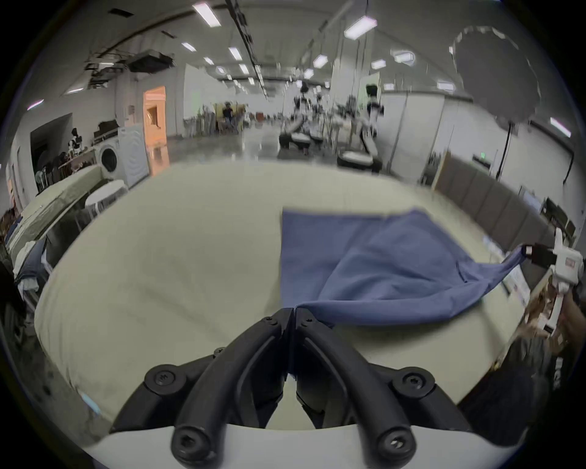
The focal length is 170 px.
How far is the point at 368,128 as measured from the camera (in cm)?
215.4

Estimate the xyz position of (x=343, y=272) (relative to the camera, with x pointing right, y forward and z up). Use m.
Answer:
(0.092, 0.304, -0.068)

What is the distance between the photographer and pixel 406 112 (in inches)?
92.15

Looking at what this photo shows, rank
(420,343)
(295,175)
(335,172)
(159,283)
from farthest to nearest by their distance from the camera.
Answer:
(335,172)
(295,175)
(159,283)
(420,343)

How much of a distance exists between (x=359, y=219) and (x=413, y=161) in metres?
3.060

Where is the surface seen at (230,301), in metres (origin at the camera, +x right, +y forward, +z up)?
(-0.099, 0.249, -0.104)

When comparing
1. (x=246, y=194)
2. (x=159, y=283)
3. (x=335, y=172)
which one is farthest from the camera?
(x=335, y=172)

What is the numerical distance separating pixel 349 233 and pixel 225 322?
0.344 meters

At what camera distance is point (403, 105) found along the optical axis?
2347mm

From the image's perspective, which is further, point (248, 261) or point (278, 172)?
point (278, 172)

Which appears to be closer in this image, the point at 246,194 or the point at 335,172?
the point at 246,194

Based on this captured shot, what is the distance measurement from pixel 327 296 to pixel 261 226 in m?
0.246

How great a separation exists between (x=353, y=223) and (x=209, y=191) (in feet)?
1.623

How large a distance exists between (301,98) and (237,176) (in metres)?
3.423

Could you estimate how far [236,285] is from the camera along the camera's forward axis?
0.276m

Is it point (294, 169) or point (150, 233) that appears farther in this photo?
point (294, 169)

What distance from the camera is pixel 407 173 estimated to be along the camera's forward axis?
2647 millimetres

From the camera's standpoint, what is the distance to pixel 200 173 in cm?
72.2

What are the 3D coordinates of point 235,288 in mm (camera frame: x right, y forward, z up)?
(-96, 271, -89)

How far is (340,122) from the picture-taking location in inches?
127.39

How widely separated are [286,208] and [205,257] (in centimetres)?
27.5

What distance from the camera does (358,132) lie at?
2317 mm

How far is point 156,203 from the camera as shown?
47.6cm
